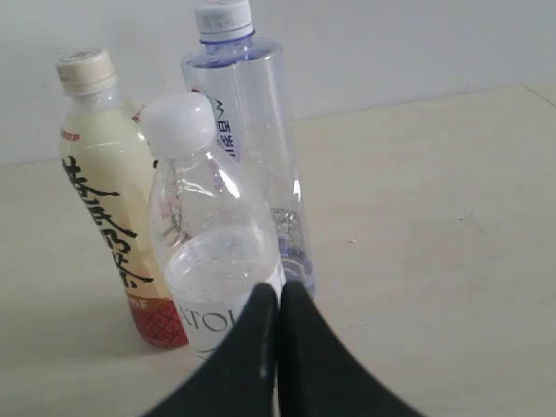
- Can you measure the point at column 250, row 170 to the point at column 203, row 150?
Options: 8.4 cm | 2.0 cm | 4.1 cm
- 8.4 cm
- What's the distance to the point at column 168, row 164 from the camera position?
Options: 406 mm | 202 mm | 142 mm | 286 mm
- 202 mm
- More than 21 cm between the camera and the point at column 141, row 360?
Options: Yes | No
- Yes
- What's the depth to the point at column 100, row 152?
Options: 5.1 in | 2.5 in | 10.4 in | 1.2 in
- 10.4 in
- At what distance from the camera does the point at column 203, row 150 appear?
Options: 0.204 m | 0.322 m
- 0.204 m
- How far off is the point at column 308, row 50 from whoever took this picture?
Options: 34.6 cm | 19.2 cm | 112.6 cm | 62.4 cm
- 62.4 cm
